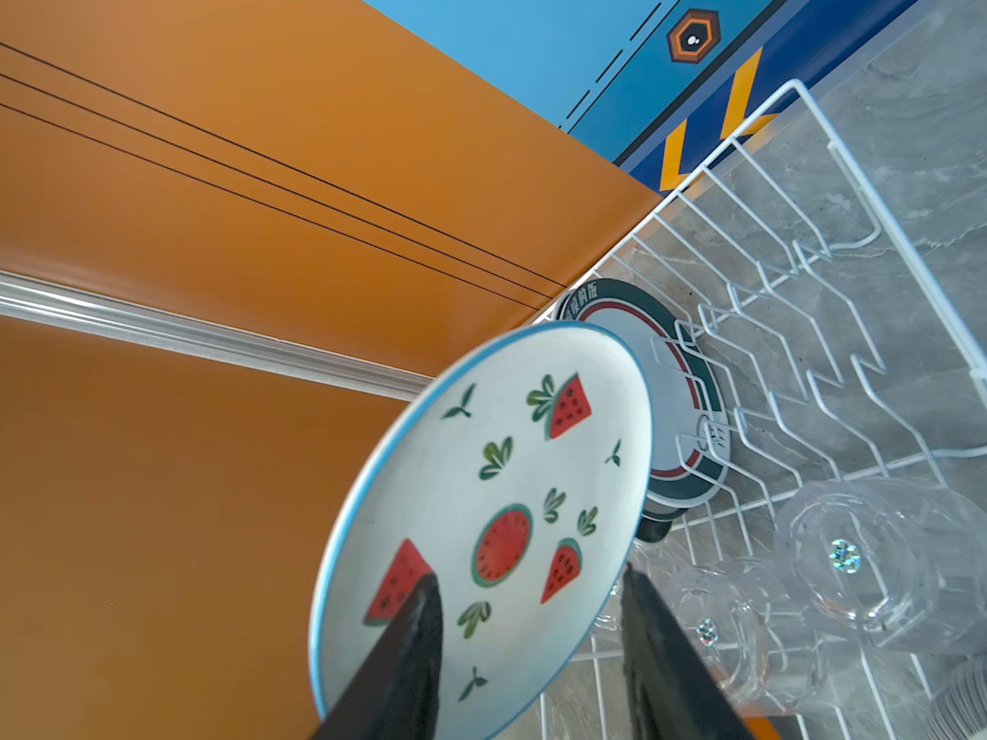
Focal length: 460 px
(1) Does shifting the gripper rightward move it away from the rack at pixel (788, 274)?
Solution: no
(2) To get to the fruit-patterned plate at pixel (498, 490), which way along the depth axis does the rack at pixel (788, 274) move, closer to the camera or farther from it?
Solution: closer
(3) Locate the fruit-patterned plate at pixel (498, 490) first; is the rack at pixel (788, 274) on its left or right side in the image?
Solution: right
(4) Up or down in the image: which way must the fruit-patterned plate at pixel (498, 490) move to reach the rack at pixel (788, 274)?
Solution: up
